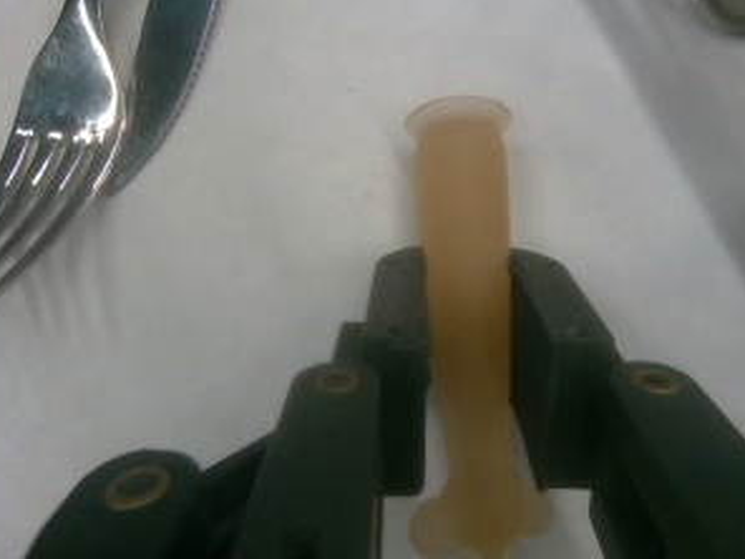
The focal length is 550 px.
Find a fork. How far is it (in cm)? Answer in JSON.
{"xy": [51, 172], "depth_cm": 11.5}
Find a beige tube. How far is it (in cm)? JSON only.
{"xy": [489, 509], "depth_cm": 8.2}
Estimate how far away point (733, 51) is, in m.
0.124
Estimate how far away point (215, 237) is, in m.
0.117
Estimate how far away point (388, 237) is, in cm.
11.7
